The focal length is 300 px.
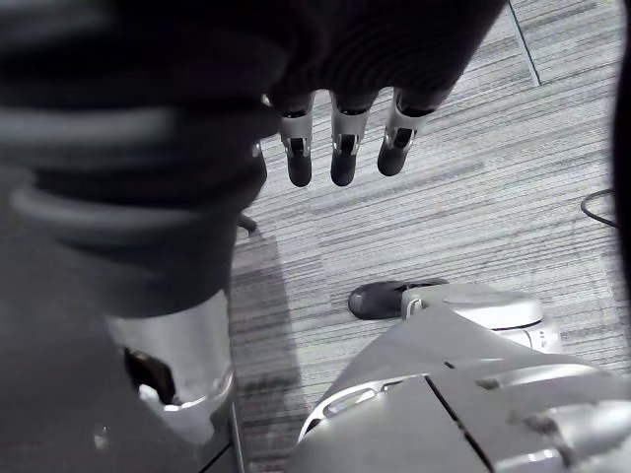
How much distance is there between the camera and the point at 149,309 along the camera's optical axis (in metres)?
0.059

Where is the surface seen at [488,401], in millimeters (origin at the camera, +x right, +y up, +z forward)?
(55, -47, 90)

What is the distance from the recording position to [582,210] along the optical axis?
534 mm

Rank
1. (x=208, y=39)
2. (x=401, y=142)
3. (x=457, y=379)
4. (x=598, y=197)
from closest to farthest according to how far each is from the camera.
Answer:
1. (x=208, y=39)
2. (x=457, y=379)
3. (x=401, y=142)
4. (x=598, y=197)

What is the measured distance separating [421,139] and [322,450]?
65.6 cm

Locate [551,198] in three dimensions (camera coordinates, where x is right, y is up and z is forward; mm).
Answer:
(451, 91, 549)

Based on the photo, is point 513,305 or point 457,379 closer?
point 457,379

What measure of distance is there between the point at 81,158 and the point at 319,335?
626 millimetres

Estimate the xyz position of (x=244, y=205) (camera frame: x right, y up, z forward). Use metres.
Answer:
(-0.013, 0.009, 0.061)

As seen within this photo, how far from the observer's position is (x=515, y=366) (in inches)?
4.16

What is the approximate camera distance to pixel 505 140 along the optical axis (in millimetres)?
583

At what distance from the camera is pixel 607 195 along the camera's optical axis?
0.526 m

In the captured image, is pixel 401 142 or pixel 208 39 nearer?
pixel 208 39

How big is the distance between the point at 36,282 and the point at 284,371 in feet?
1.719

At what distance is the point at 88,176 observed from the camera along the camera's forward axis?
0.129 feet

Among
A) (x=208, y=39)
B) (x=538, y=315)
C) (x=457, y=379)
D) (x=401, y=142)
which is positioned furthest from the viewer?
(x=538, y=315)

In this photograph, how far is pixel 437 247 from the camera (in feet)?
1.945

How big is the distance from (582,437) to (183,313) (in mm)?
97

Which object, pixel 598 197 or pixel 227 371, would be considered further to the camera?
pixel 598 197

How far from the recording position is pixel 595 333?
0.508m

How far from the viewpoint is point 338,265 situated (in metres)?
0.642

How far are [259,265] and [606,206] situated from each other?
676 millimetres

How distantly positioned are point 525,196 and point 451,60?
60.4 centimetres
